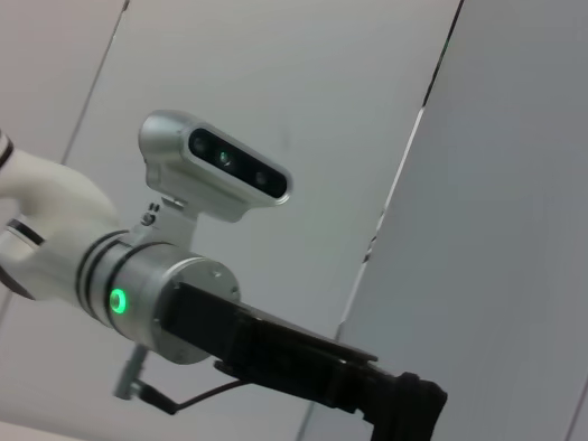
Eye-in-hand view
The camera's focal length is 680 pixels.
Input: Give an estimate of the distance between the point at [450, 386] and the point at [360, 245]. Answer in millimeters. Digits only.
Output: 274
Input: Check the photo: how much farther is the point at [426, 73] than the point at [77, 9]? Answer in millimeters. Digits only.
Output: 149
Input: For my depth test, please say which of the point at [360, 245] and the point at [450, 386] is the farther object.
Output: point at [360, 245]
